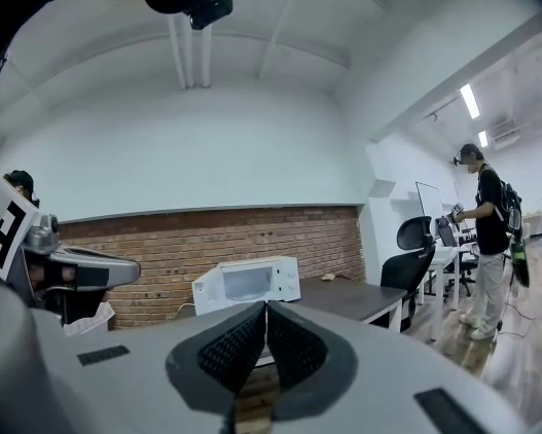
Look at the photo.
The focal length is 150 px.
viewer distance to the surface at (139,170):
975 mm
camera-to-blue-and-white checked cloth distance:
not found
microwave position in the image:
(247,283)
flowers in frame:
no
